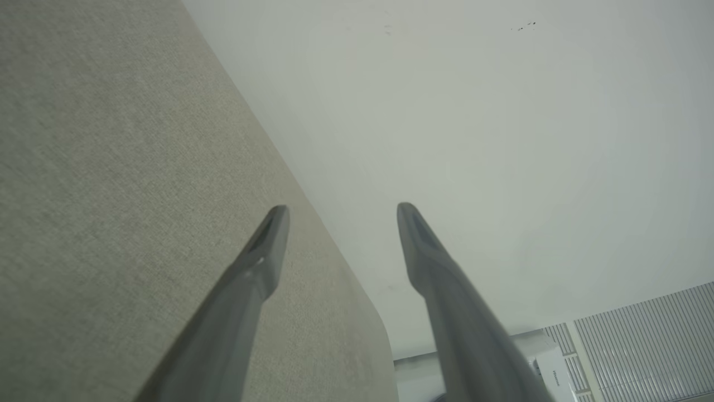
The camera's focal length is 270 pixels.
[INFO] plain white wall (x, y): (474, 111)
